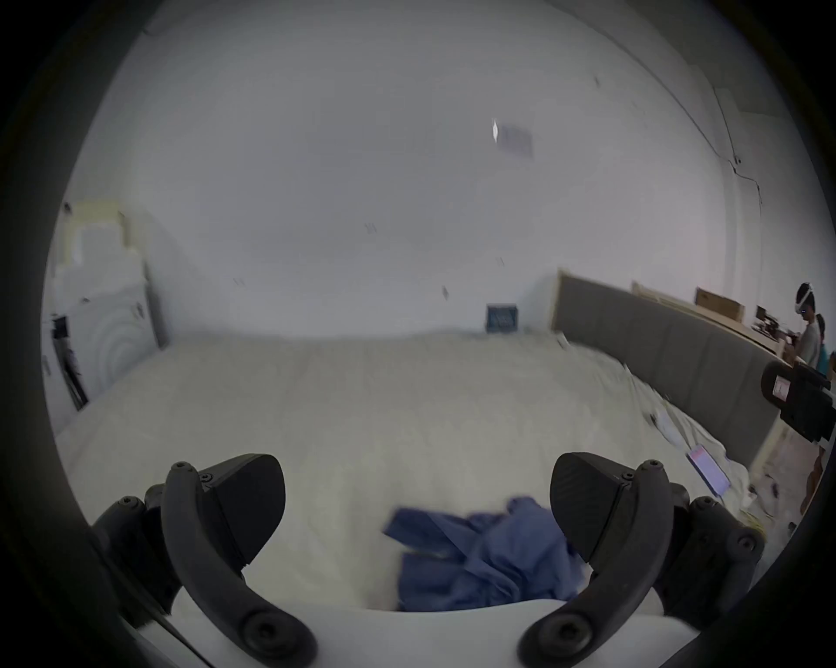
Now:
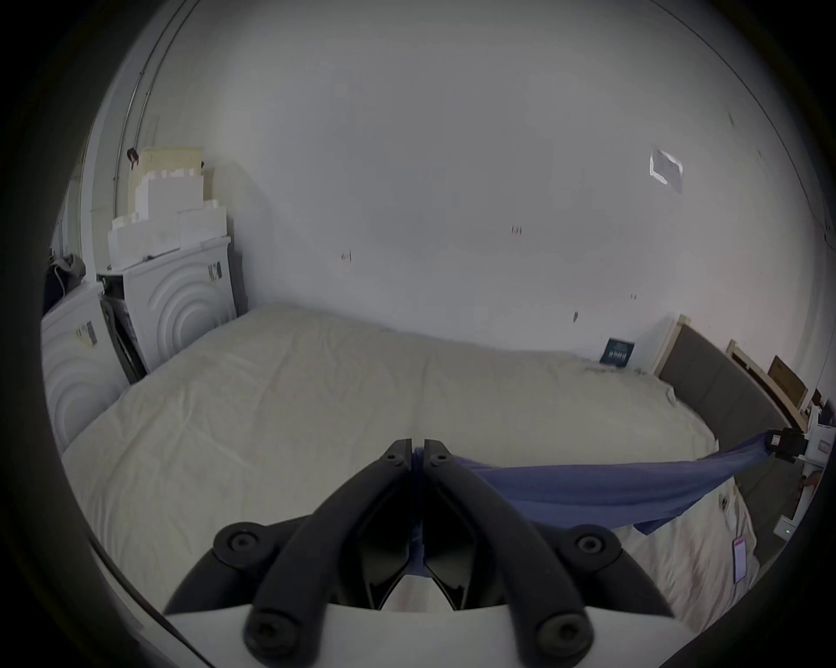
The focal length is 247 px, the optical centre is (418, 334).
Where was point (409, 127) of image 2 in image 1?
[278, 163]
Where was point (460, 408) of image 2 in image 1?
[328, 379]
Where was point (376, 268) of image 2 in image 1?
[264, 287]
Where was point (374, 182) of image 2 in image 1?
[254, 213]
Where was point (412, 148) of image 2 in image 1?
[281, 180]
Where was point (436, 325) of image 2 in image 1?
[322, 327]
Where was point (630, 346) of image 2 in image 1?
[513, 310]
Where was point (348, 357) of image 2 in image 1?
[242, 360]
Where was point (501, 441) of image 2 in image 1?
[360, 396]
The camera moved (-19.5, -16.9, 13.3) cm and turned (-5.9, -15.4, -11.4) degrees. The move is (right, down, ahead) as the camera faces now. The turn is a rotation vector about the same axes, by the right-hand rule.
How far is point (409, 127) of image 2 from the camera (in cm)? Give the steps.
Match in image 1: (278, 163)
Lens distortion: too large to triangulate
Depth ~ 69.1 cm
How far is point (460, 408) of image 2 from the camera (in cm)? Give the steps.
Match in image 1: (328, 379)
Lens distortion: small
With the camera's turn undone = (328, 379) rotated by (5.9, 15.4, 11.4) degrees = (394, 340)
Disparity in y = 340 - 408 = -68 px
Pixels from centre = 340 - 334 = 6 px
Depth = (focal length * move down - pixels from centre * move ahead) / disparity = (247 * (-16.9) - 6 * 13.3) / (-68) = (-4174.3 - 79.8) / (-68) = -4254.1 / (-68) = 62.6 cm
